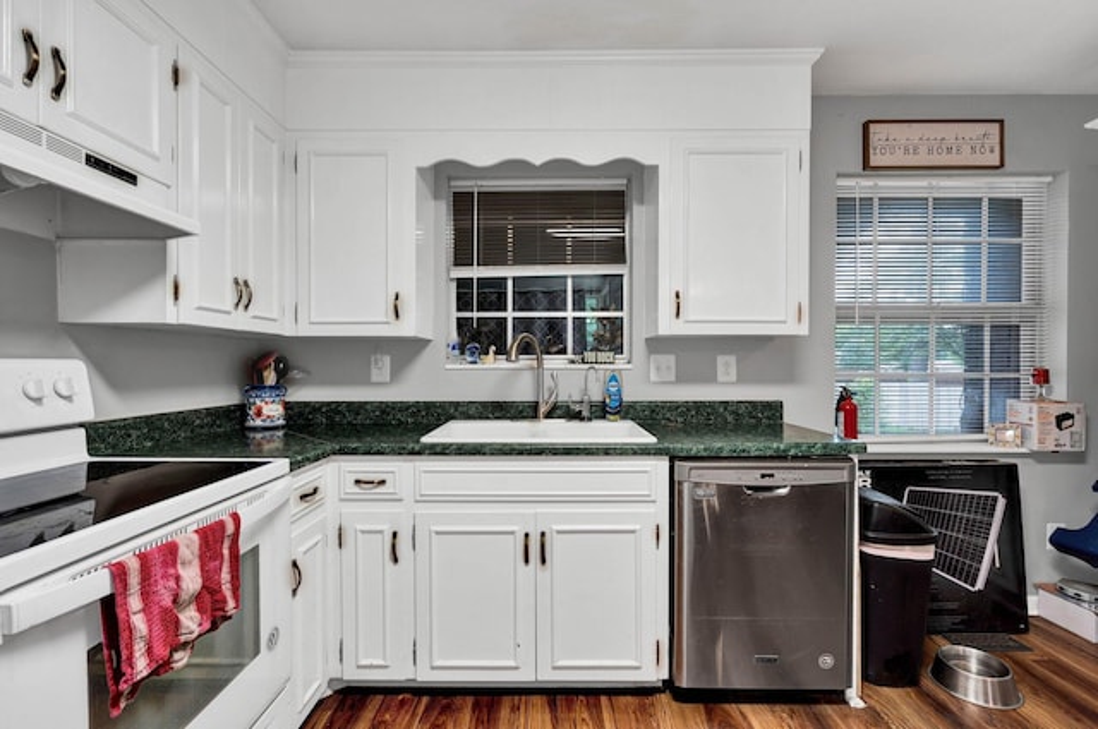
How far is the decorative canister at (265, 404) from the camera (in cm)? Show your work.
Edges: (265, 385), (265, 428)
Actual span ≈ 17.1 cm
Span in pixels = 428 − 385 = 43 px
Focal length ≈ 600 px
Distance from the camera = focal length × actual span / span in pixels = 600 × 17.1 / 43 = 238.6 cm
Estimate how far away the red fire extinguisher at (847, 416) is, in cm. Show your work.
Edges: (846, 386), (847, 439)
Actual span ≈ 21.2 cm
Span in pixels = √((847 − 846)² + (439 − 386)²) = 53 px
Distance from the camera = focal length × actual span / span in pixels = 600 × 21.2 / 53 = 240.0 cm
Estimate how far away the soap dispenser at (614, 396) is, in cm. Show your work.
Edges: (613, 372), (613, 420)
Actual span ≈ 20.3 cm
Span in pixels = 420 − 372 = 48 px
Distance from the camera = focal length × actual span / span in pixels = 600 × 20.3 / 48 = 253.8 cm
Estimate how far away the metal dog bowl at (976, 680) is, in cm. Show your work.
Edges: (930, 667), (1023, 698)
Actual span ≈ 33.8 cm
Span in pixels = √((1023 − 930)² + (698 − 667)²) = 98 px
Distance from the camera = focal length × actual span / span in pixels = 600 × 33.8 / 98 = 206.9 cm
